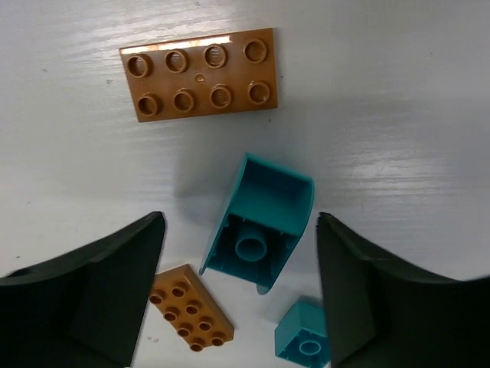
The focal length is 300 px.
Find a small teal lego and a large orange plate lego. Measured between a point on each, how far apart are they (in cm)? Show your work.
Small teal lego: pixel (257, 233), depth: about 12.2 cm
Large orange plate lego: pixel (222, 73), depth: about 12.3 cm
Offset across the image: about 6.7 cm
Depth offset = 12.3 - 12.2 = 0.1 cm
Straight-line distance = sqrt(offset across the image^2 + depth offset^2) = sqrt(6.7^2 + 0.1^2) = 6.7 cm
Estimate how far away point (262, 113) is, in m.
0.138
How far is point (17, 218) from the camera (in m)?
0.174
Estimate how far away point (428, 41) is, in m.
0.121
